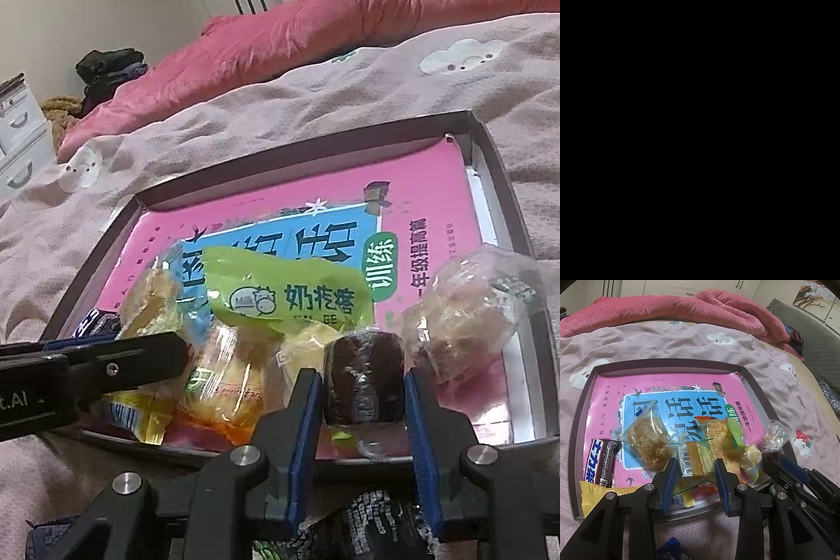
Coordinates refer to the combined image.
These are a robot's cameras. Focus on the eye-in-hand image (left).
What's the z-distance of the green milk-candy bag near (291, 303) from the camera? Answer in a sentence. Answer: The camera sees the green milk-candy bag near (291, 303) at a depth of 0.16 metres.
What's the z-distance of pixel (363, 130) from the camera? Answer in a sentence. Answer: The camera sees pixel (363, 130) at a depth of 0.27 metres.
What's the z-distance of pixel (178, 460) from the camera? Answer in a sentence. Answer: The camera sees pixel (178, 460) at a depth of 0.15 metres.
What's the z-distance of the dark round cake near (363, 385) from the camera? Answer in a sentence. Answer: The camera sees the dark round cake near (363, 385) at a depth of 0.10 metres.
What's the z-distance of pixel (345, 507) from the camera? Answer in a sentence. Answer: The camera sees pixel (345, 507) at a depth of 0.11 metres.
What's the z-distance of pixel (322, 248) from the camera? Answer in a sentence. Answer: The camera sees pixel (322, 248) at a depth of 0.23 metres.
